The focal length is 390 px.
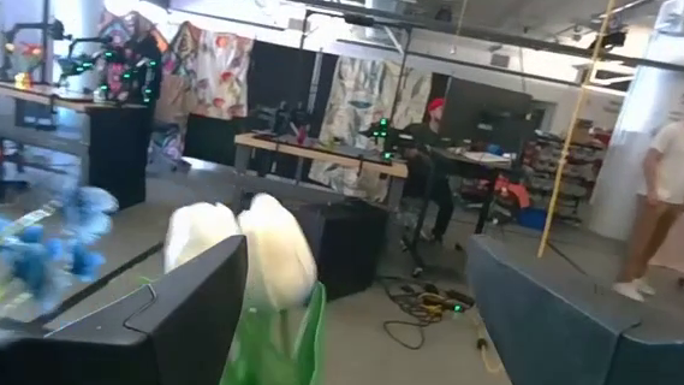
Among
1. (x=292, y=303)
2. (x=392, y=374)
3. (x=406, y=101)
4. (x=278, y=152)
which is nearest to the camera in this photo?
(x=292, y=303)

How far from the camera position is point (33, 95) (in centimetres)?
270.1

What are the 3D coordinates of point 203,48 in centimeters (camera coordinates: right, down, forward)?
(-170.2, -177.0, 471.6)

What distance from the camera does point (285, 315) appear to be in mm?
151

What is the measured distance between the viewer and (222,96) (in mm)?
4865

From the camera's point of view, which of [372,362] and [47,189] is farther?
[47,189]

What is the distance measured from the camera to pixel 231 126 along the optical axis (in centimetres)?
495.4

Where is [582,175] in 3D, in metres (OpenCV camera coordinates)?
(3.446, -0.252, 5.663)

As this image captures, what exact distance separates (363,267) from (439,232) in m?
1.398

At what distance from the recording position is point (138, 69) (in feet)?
11.058

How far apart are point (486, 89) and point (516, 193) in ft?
8.305

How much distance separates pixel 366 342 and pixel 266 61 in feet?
12.234

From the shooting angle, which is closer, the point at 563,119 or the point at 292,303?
the point at 292,303

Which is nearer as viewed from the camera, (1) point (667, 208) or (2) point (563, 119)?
(1) point (667, 208)

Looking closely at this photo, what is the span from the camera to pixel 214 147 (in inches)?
196.14

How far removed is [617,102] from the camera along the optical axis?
17.308 feet

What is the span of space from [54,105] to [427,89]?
3635mm

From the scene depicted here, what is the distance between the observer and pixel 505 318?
8.9cm

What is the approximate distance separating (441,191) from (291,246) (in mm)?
3573

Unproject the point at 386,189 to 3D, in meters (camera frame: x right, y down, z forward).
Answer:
(0.328, -0.024, 2.916)

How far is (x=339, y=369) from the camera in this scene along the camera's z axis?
1.862 m

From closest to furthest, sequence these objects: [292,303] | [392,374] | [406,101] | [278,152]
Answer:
[292,303] < [392,374] < [278,152] < [406,101]

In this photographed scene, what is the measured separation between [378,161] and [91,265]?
8.251 ft
